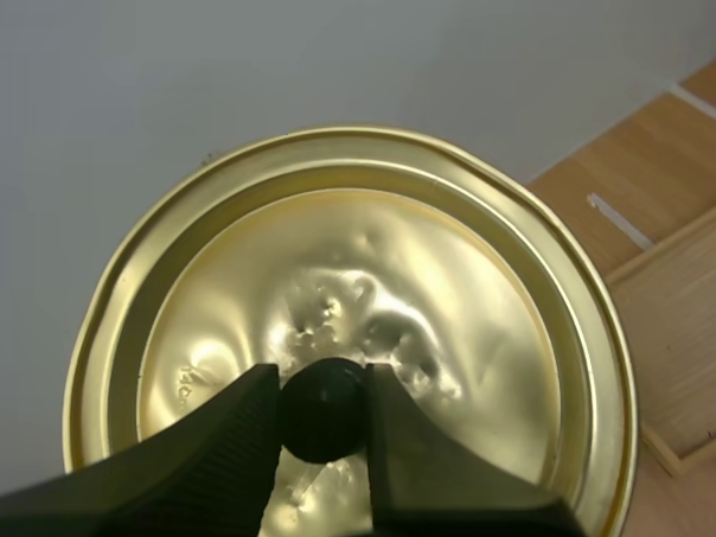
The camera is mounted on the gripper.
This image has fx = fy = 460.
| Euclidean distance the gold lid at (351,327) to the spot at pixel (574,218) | 16.8 in |
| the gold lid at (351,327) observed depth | 5.6 in |
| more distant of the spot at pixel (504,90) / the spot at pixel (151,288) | the spot at pixel (504,90) |
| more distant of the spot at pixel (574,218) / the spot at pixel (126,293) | the spot at pixel (574,218) |
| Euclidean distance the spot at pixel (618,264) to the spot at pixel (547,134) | 6.0 in |
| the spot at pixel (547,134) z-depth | 18.9 in |
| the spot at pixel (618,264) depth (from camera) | 17.8 in |
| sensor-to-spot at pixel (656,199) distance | 18.4 in |
